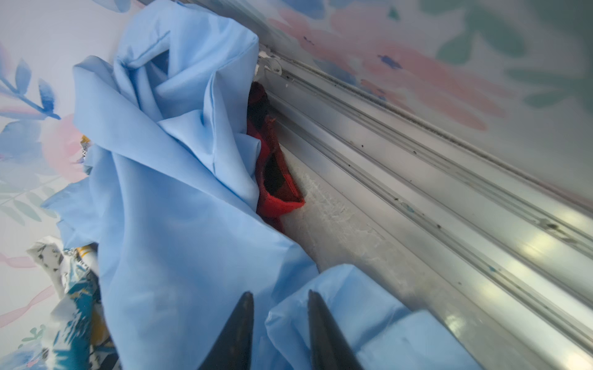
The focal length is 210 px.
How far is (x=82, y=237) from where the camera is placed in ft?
0.588

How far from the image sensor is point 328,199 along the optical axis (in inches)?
7.05

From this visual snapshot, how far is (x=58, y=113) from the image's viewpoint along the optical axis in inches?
11.78

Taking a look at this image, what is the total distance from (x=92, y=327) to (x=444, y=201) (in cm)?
29.2

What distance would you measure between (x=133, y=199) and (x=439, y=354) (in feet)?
0.726

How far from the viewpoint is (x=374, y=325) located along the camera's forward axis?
148 mm

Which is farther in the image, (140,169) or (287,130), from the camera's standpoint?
(287,130)

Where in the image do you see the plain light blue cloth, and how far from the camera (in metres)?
(167,166), 0.151 metres

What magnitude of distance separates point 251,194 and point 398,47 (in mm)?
126

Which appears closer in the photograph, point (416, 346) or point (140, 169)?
point (416, 346)

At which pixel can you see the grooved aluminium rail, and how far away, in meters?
(417, 153), 0.174 meters

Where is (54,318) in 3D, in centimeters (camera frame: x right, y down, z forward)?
(-17.5, 9.6, 15.8)

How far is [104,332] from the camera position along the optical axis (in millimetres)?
170

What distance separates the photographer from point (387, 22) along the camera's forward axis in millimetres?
81

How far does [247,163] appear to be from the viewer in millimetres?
173

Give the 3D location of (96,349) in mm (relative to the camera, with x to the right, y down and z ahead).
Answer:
(-146, 121, 162)

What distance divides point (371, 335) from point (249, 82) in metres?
0.208

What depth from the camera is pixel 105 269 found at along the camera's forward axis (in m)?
0.149

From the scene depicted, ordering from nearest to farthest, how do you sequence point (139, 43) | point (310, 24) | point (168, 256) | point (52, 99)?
point (310, 24) < point (168, 256) < point (139, 43) < point (52, 99)
